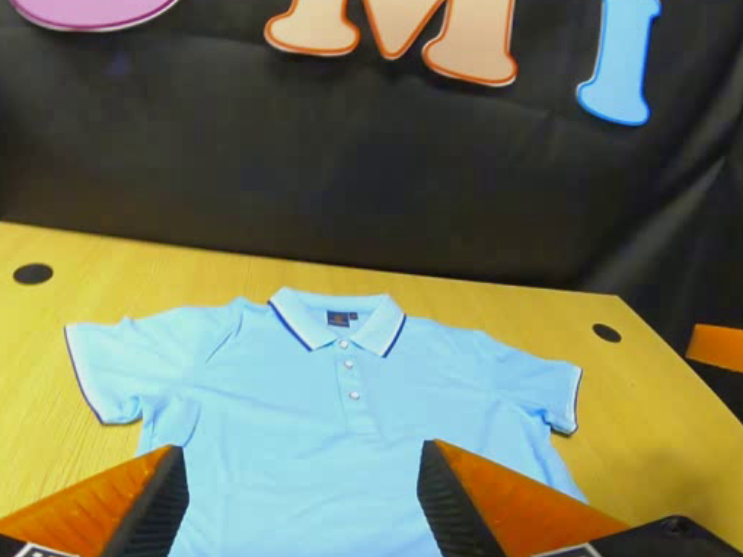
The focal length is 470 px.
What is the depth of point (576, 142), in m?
0.585
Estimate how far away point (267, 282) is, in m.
0.611
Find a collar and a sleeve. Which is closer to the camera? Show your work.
Collar: at (300, 309), depth ~ 54.5 cm
Sleeve: at (139, 356), depth ~ 42.4 cm
Depths: 42.4 < 54.5
Answer: sleeve
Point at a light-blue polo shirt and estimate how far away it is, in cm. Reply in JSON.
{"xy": [300, 426], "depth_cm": 37.9}
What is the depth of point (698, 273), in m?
0.681
